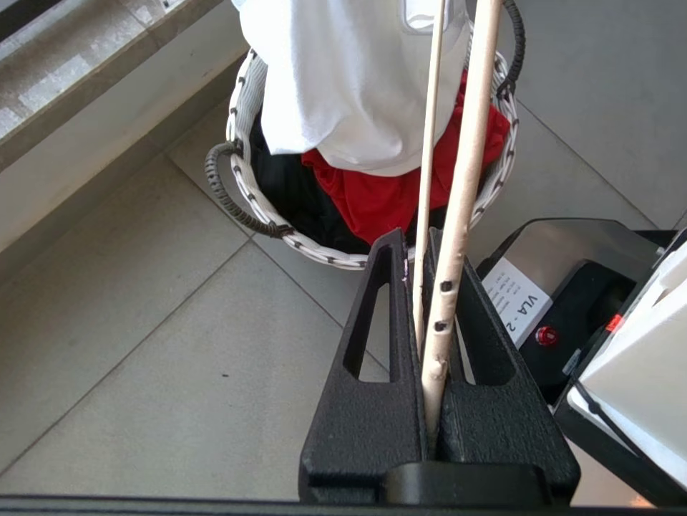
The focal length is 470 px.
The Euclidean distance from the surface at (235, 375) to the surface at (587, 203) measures 32.2 in.
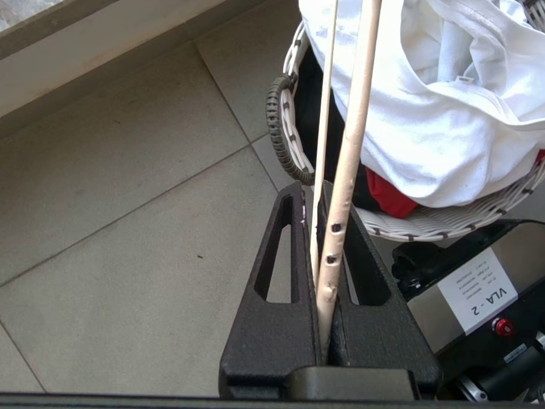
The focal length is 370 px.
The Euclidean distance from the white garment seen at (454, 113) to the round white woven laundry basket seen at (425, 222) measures 6.4 in.
